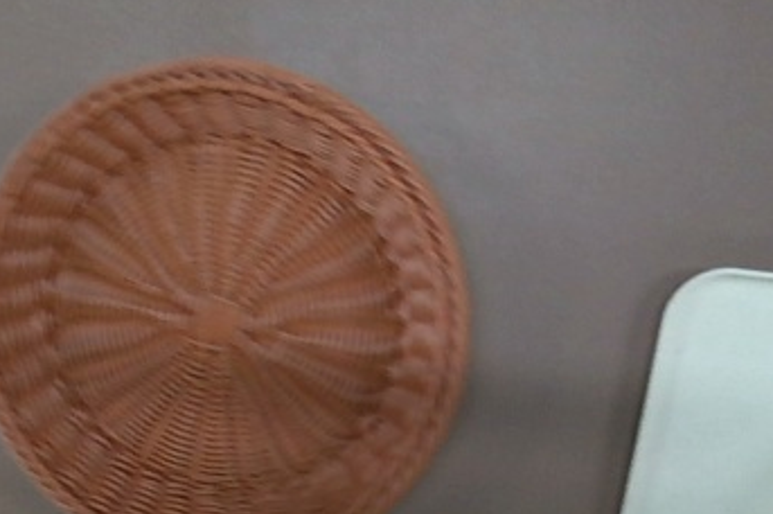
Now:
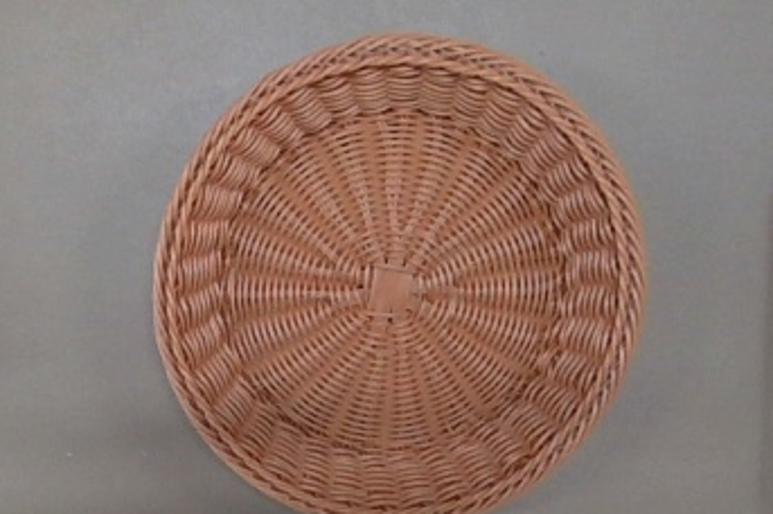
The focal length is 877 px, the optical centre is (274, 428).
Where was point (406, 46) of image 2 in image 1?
[256, 76]
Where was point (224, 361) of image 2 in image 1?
[40, 360]
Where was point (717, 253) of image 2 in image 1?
[568, 349]
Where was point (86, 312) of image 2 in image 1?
out of view
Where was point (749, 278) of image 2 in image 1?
[597, 381]
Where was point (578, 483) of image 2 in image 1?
out of view
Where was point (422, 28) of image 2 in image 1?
[296, 56]
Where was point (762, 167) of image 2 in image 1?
[629, 269]
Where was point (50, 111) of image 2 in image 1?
out of view
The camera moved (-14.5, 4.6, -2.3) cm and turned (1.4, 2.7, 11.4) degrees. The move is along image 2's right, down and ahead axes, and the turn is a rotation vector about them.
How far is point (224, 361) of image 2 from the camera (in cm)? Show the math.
Match in image 1: (40, 360)
Lens distortion: small
Corrected for the turn = (40, 360) rotated by (-1.4, -2.7, -11.4) degrees = (-11, 433)
Shift in x = -11 - 224 = -235 px
Pixels from centre = -11 - 274 = -285 px
Depth = (focal length · move right - pixels from centre · move ahead) / shift = (877 · (-14.5) - (-285) · (-2.3)) / (-235) = (-12716.5 - 655.5) / (-235) = -13372 / (-235) = 56.9 cm
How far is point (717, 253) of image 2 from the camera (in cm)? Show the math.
Match in image 1: (568, 349)
Lens distortion: small
Corrected for the turn = (568, 349) rotated by (-1.4, -2.7, -11.4) degrees = (503, 320)
Shift in x = 503 - 717 = -214 px
Pixels from centre = 503 - 274 = 229 px
Depth = (focal length · move right - pixels from centre · move ahead) / shift = (877 · (-14.5) - 229 · (-2.3)) / (-214) = (-12716.5 - (-526.7)) / (-214) = -12189.8 / (-214) = 57.0 cm
